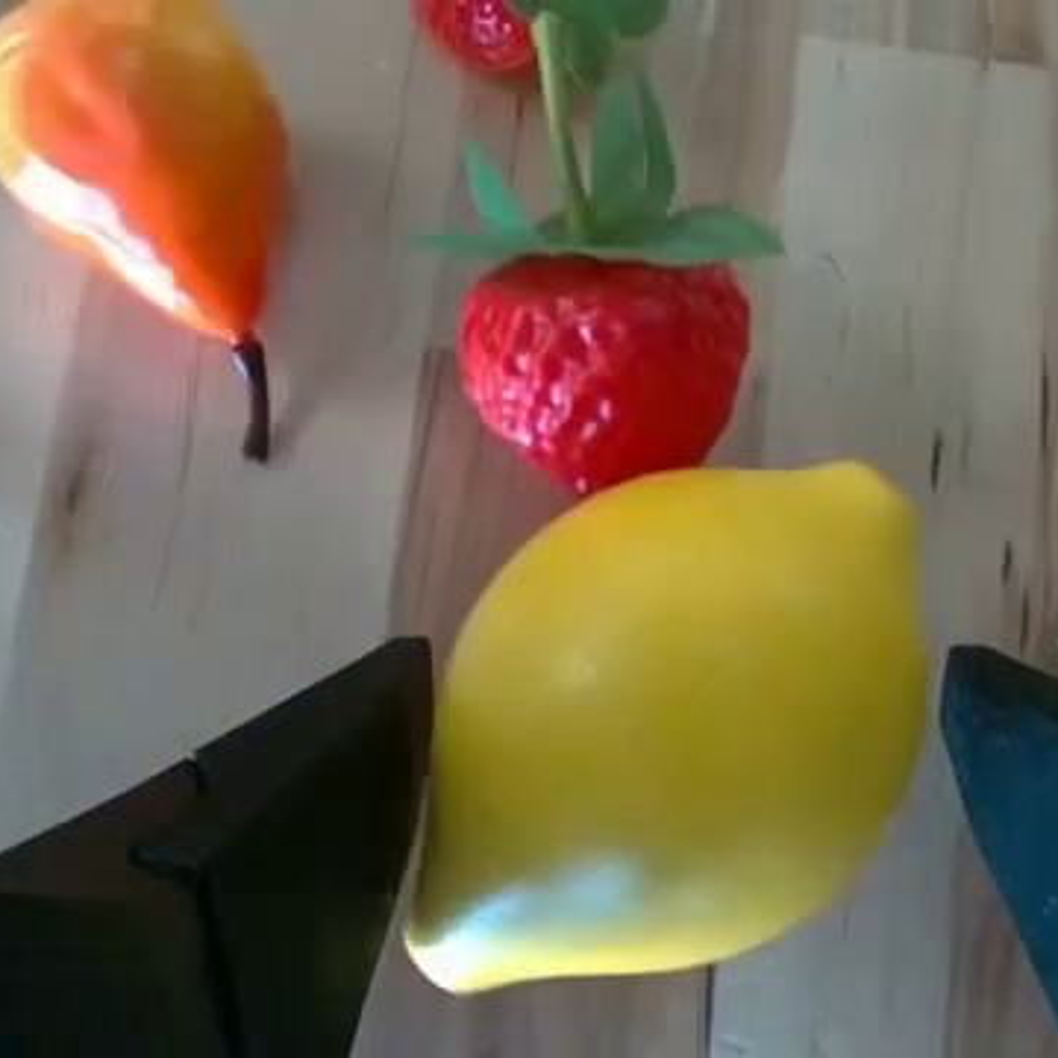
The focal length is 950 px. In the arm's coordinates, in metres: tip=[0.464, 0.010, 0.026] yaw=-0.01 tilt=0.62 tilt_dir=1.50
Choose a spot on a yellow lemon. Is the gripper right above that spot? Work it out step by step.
Yellow lemon: pixel (677, 721)
Going straight down, the gripper lands at: (690, 702)
Error right in the image ≈ -0.005 m
Error up in the image ≈ -0.004 m
Image right, in the arm's axes = (cos(yaw), sin(yaw)) = (cos(-0.01), sin(-0.01)) = (1.000, -0.010)
Image up, in the arm's axes = (-sin(yaw), cos(yaw)) = (0.010, 1.000)
Move = error right × image right + error up × image up = -0.005 × (1.000, -0.010) + (-0.004) × (0.010, 1.000) = (-0.005, -0.004) m
New position = tip + move = (0.464, 0.010) + (-0.005, -0.004) = (0.459, 0.006) m
Distance to move = √((-0.005)² + (-0.004)²) = 0.006 m
Lined up (within 0.02 m)? 0.006 < 0.02, so yes
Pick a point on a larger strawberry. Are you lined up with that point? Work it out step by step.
Larger strawberry: pixel (606, 310)
Going straight down, the gripper lands at: (690, 702)
Error right in the image ≈ -0.011 m
Error up in the image ≈ 0.036 m
Image right, in the arm's axes = (cos(yaw), sin(yaw)) = (cos(-0.01), sin(-0.01)) = (1.000, -0.010)
Image up, in the arm's axes = (-sin(yaw), cos(yaw)) = (0.010, 1.000)
Move = error right × image right + error up × image up = -0.011 × (1.000, -0.010) + 0.036 × (0.010, 1.000) = (-0.011, 0.036) m
New position = tip + move = (0.464, 0.010) + (-0.011, 0.036) = (0.453, 0.046) m
Distance to move = √((-0.011)² + 0.036²) = 0.038 m
Lined up (within 0.02 m)? 0.038 ≥ 0.02, so no
